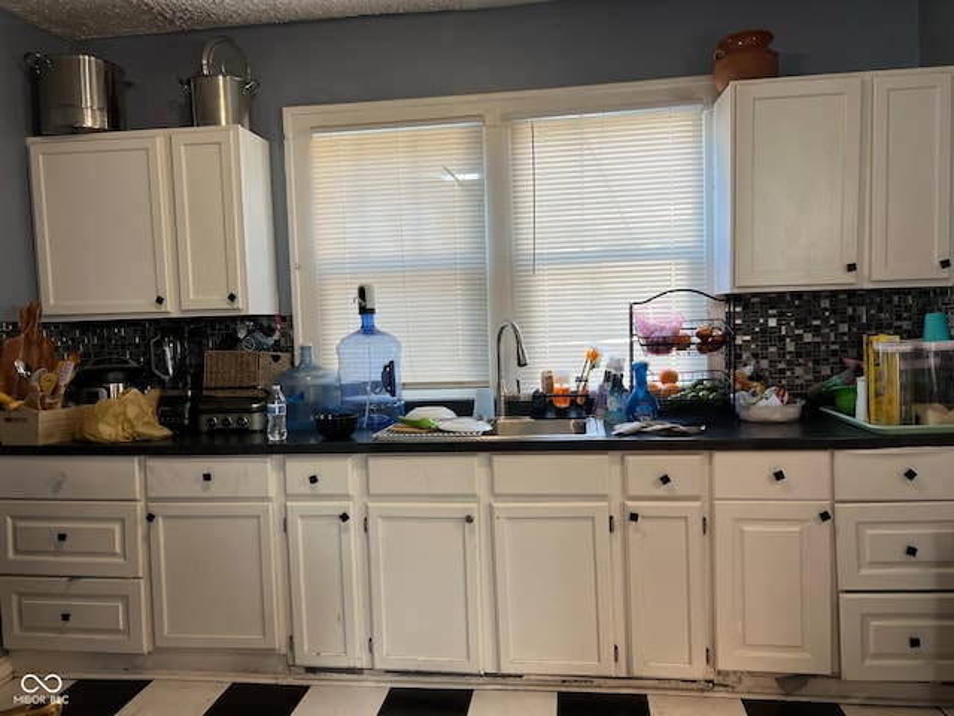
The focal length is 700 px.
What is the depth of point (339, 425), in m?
2.451
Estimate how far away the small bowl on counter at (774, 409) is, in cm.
248.2
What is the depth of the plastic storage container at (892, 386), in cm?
224.3
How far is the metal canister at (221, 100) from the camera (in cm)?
279.5
